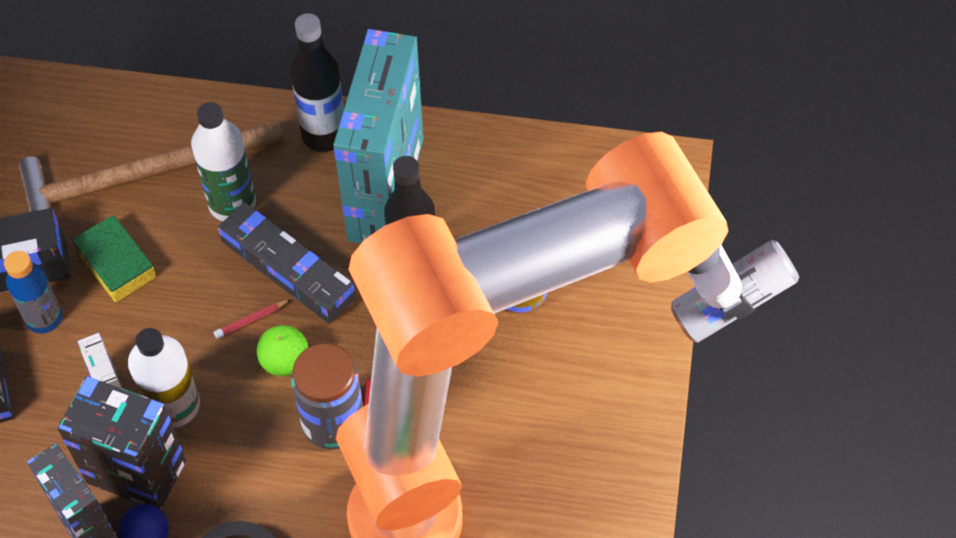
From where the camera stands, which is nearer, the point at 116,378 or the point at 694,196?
the point at 694,196

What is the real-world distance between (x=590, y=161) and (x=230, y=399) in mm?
559

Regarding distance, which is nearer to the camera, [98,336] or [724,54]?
[98,336]

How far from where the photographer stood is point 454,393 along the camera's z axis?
2058mm

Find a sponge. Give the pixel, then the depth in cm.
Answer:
[114, 258], 211.9 cm

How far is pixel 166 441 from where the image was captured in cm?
193.0

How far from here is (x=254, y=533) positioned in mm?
1945

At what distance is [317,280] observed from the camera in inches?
82.38

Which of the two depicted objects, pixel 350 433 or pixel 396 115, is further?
pixel 396 115

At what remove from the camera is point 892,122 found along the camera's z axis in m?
3.046

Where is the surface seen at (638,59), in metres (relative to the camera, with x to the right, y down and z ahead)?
(0.293, -0.382, 3.121)

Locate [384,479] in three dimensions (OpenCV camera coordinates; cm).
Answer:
(-9.7, 21.8, 177.7)

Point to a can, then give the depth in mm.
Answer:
[756,288], 1822 mm

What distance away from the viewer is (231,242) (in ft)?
7.017

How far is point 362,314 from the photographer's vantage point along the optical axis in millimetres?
2113

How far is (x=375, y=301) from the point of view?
152.2cm

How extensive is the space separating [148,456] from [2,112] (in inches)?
24.55

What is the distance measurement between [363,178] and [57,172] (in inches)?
17.82

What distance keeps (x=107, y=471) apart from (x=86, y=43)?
1.408m
